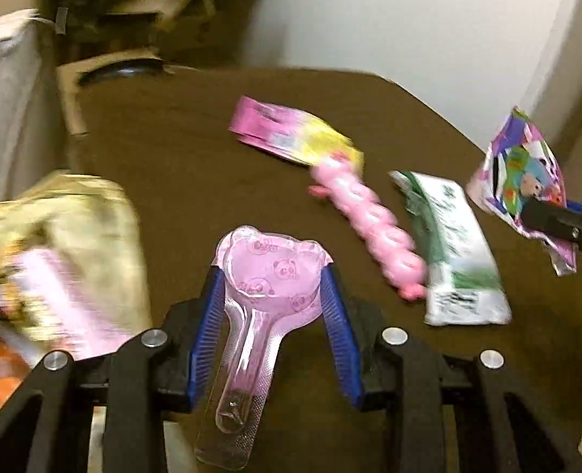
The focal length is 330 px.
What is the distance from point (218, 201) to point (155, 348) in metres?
0.195

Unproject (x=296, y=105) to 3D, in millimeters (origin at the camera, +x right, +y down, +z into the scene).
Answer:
(8, -168, 403)

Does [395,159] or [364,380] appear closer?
[364,380]

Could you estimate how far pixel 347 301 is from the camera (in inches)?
3.97

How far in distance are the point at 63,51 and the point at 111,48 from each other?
240 mm

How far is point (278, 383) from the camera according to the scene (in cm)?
18.1

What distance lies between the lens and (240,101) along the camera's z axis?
37.1 cm

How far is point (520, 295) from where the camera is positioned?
0.907 ft

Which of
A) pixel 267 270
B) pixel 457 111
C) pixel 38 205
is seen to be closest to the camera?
pixel 267 270

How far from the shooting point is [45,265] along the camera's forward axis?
0.188 meters

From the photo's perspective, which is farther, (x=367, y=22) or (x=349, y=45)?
(x=349, y=45)

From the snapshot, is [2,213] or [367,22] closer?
[2,213]

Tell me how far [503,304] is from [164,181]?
298mm

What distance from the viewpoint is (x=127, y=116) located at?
30.6 cm

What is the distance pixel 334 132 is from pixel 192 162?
5.67 inches

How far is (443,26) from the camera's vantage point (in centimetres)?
60.4

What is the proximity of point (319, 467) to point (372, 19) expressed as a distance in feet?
3.258

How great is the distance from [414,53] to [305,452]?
2.829ft

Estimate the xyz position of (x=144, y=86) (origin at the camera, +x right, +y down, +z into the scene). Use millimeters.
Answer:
(-179, -181, 347)

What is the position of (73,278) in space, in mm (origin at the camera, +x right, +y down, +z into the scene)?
(-148, 33, 192)

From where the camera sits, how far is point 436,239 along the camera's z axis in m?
0.248

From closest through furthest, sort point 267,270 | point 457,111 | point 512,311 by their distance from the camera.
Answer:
point 267,270
point 512,311
point 457,111

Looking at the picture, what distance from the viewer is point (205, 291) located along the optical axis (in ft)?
0.342
